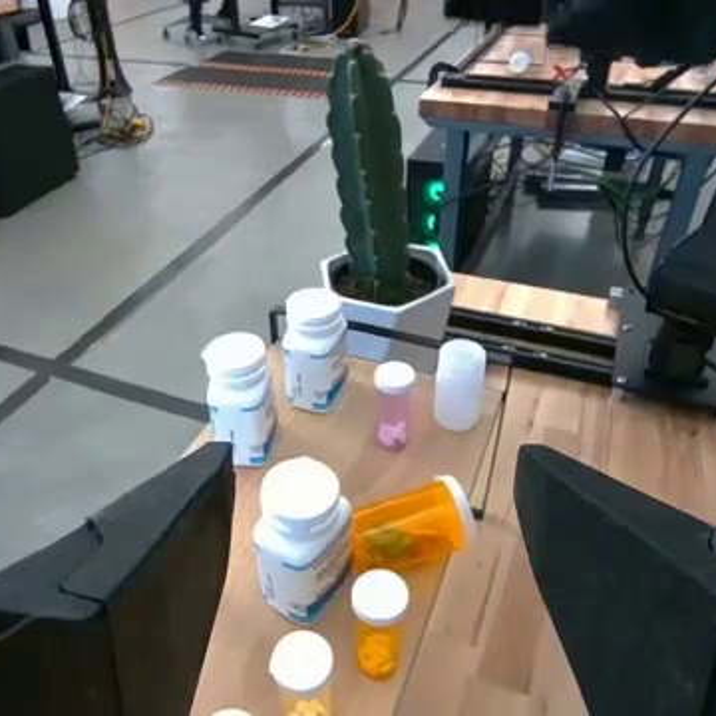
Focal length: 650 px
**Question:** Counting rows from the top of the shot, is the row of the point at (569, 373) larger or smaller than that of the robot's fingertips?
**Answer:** Smaller.

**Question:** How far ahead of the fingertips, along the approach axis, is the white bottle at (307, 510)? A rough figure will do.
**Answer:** Approx. 17 centimeters.

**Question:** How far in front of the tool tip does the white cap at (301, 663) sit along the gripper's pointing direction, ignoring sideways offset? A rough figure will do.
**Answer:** Approx. 12 centimeters.

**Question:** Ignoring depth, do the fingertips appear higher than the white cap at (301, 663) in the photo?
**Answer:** Yes.

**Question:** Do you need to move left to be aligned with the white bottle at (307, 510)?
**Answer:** Yes.

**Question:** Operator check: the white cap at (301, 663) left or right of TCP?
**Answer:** Left.

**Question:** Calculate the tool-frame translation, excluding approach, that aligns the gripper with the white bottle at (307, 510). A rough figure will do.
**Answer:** Left 2 centimeters, down 12 centimeters.

